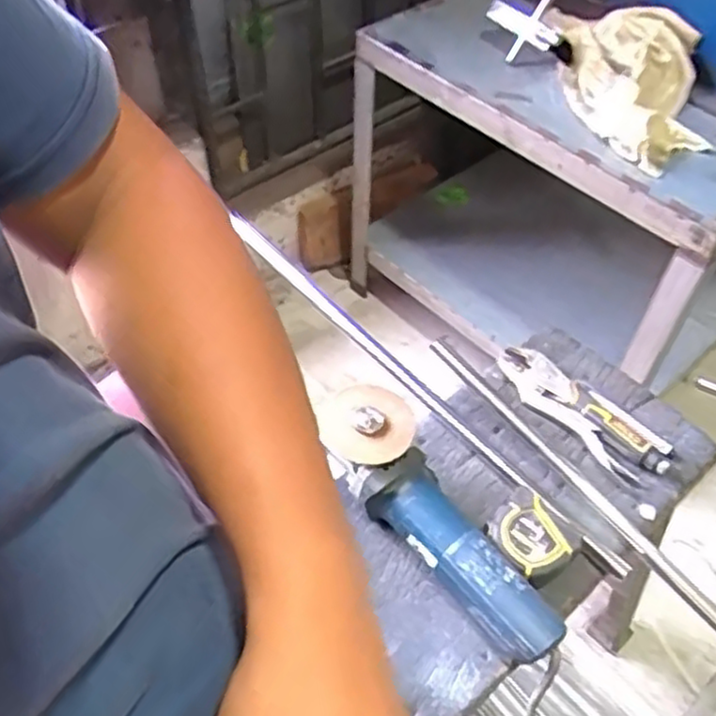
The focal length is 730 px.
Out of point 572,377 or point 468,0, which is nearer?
point 572,377

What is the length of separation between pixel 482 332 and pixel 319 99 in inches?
21.04

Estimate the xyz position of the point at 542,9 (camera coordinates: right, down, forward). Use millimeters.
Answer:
(252, -475, 991)

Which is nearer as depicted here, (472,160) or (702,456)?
(702,456)

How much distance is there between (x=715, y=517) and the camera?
1.157 metres

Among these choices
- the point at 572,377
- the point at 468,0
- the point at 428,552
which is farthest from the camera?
the point at 468,0

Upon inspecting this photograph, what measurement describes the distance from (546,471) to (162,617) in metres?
0.534

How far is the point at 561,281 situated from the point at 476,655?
0.760 metres

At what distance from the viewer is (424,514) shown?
67.4cm

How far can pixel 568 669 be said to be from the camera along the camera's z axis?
1.000 meters

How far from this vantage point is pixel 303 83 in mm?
1372

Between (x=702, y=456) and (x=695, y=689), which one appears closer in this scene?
(x=702, y=456)

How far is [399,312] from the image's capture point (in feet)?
4.673

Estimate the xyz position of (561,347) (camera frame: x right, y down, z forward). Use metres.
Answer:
(0.244, -0.013, 0.872)

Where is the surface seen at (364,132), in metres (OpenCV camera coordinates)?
(0.010, -0.373, 1.200)

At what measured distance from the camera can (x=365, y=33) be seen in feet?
3.453

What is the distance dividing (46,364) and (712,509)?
112.5 centimetres

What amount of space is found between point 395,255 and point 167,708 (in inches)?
44.06

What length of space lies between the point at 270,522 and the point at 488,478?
49.4cm

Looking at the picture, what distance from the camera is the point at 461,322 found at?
125.3 cm

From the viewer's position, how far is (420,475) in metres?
0.699

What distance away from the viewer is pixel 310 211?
1.456 metres

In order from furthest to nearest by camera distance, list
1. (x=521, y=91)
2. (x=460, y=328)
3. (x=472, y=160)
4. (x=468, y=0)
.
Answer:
(x=472, y=160) → (x=460, y=328) → (x=468, y=0) → (x=521, y=91)
